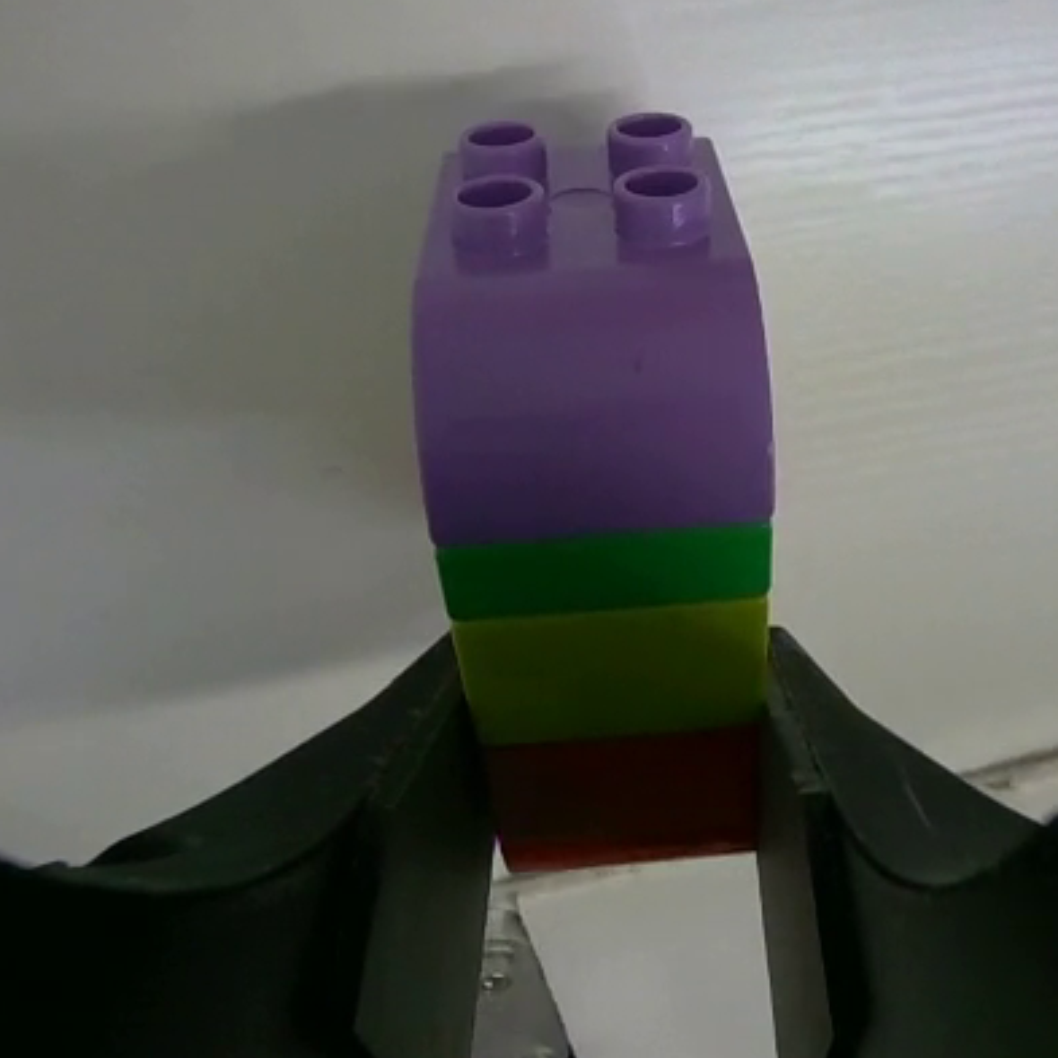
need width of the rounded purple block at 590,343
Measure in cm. 3.1 cm
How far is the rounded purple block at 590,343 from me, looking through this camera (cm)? 9.3 cm
